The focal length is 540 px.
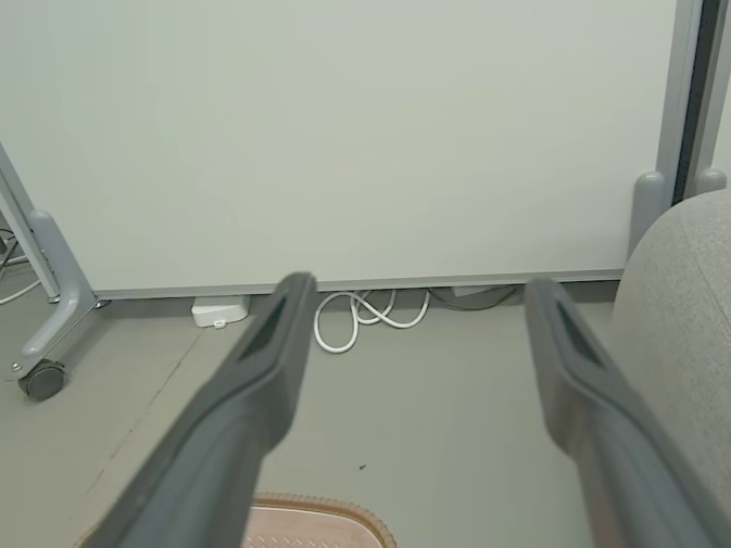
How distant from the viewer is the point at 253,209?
0.826 metres

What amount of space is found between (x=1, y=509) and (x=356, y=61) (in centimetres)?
73.0

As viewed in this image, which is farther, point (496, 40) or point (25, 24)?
point (25, 24)

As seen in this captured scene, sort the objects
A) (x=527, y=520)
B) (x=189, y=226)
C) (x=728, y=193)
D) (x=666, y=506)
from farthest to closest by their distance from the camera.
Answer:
1. (x=189, y=226)
2. (x=527, y=520)
3. (x=728, y=193)
4. (x=666, y=506)

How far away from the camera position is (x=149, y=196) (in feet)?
2.774

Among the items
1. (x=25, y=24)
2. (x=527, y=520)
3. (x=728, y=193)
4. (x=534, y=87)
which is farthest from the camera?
(x=25, y=24)

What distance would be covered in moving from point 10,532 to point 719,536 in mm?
840

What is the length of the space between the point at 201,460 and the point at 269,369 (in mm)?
17

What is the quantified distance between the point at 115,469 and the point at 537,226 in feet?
2.181

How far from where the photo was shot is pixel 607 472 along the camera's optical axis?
6.6cm

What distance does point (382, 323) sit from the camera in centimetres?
88.9

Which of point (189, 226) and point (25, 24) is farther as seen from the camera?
point (189, 226)

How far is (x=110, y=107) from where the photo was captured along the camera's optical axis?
0.770 meters

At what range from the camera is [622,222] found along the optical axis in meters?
0.729

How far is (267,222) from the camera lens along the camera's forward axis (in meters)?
0.836

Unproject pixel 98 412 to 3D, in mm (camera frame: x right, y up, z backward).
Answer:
(-397, -208, -835)

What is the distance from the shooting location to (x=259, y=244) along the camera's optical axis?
86.4 cm

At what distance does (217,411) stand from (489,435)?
25.47 inches

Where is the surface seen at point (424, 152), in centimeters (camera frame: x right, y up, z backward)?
(8.0, 16.8, -72.3)

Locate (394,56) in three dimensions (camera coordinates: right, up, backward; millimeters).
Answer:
(36, 272, -657)

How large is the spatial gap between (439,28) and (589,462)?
2.118 feet

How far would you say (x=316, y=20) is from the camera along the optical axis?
2.130ft

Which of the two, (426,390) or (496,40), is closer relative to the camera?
(496,40)
